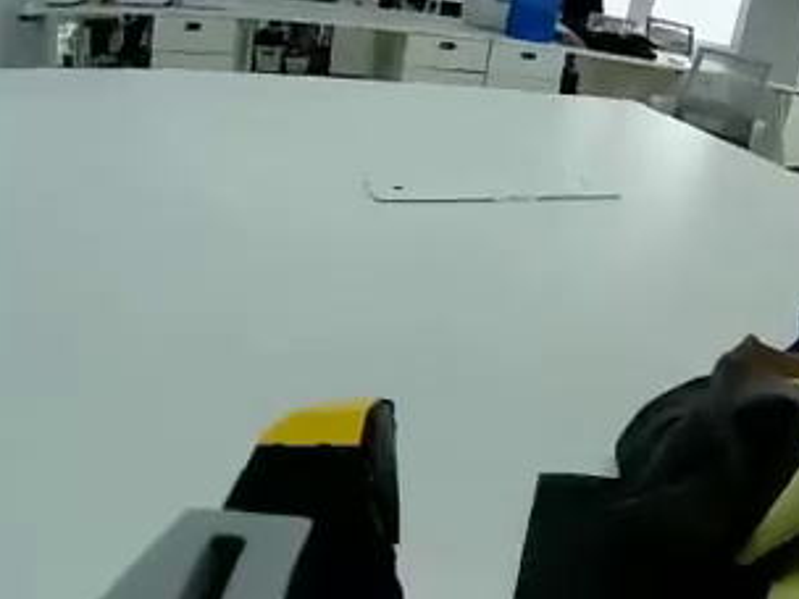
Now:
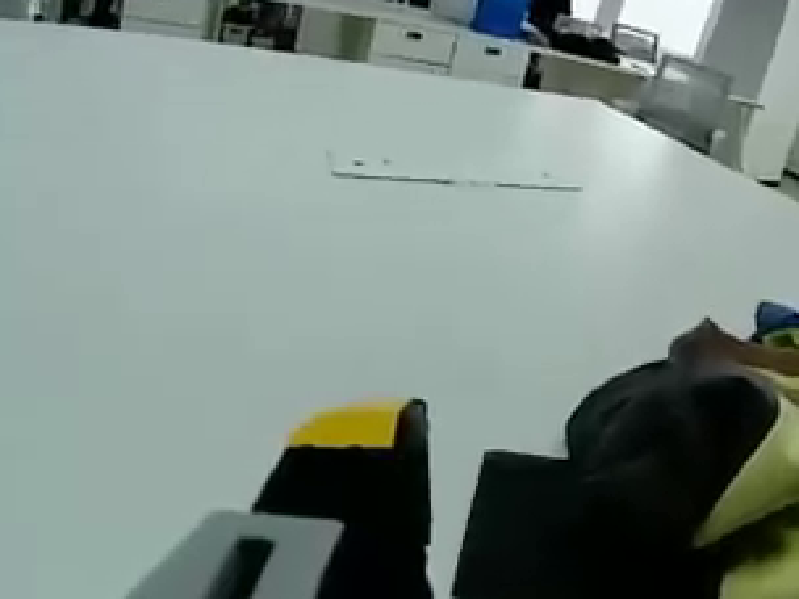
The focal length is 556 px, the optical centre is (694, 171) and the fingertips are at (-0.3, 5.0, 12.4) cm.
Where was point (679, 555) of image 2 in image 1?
[726, 571]
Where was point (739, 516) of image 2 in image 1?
[784, 530]
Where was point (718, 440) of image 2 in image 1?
[762, 459]
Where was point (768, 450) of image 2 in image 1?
out of view
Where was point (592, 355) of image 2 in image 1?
[635, 368]
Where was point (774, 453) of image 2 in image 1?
out of view
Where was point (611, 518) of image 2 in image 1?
[661, 537]
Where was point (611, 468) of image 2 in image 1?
[659, 488]
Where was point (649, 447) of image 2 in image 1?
[696, 468]
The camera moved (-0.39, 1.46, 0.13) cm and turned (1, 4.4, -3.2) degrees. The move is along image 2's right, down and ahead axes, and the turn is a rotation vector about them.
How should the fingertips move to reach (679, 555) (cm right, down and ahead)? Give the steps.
Same point in image 1: (726, 571)
Lens distortion: too large to triangulate
Estimated depth ≈ 17.2 cm
Right of the camera ≈ -0.6 cm
Down from the camera ≈ 14.4 cm
Offset = (right, down, depth) − fingertips = (-0.6, 14.4, 17.2) − (-0.3, 5.0, 12.4) = (-0.3, 9.4, 4.8) cm
Is that point where the fingertips would close? no
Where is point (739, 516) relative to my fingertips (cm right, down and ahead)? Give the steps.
Same point in image 1: (784, 530)
Lens distortion: too large to triangulate
Estimated depth ≈ 16.8 cm
Right of the camera ≈ 1.6 cm
Down from the camera ≈ 12.2 cm
Offset = (right, down, depth) − fingertips = (1.6, 12.2, 16.8) − (-0.3, 5.0, 12.4) = (1.9, 7.2, 4.4) cm
Is that point where the fingertips would close? no
